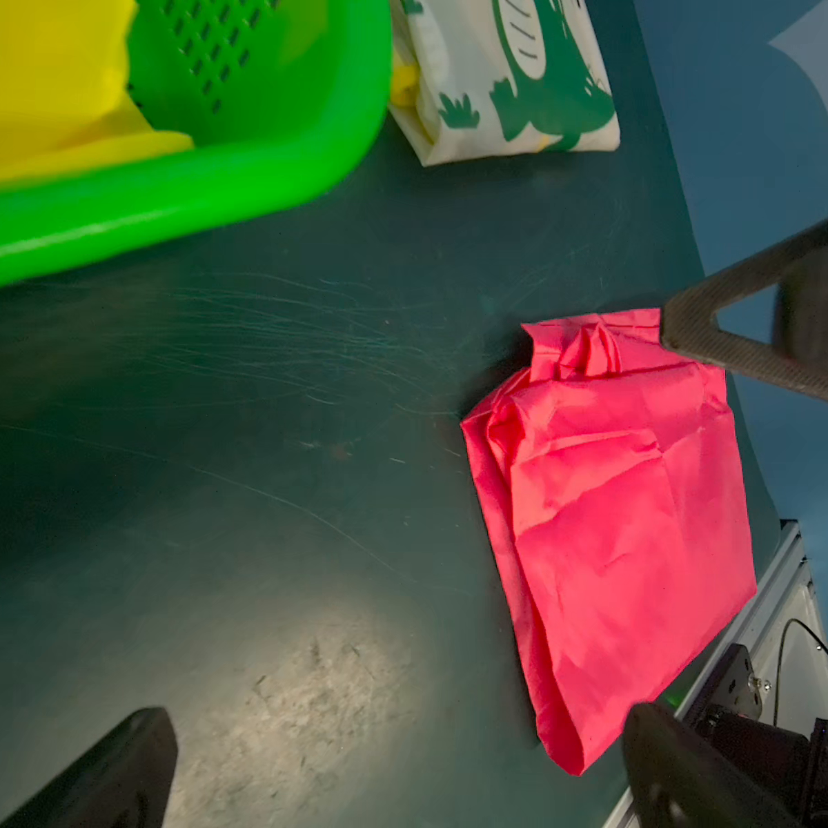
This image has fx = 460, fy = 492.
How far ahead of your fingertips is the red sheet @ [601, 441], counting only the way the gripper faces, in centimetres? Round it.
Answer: about 21 cm
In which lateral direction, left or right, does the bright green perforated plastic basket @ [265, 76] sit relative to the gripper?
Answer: left
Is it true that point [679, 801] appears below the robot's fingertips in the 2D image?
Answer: yes
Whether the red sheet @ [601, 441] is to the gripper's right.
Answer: yes
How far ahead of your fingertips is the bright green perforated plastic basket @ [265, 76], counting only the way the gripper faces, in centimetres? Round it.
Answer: about 12 cm
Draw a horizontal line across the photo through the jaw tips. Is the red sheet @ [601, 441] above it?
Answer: yes
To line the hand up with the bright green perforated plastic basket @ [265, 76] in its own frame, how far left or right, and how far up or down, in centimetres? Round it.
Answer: left by 4 cm; up by 12 cm
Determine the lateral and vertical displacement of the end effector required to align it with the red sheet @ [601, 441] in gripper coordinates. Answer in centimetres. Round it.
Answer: right by 13 cm; down by 6 cm
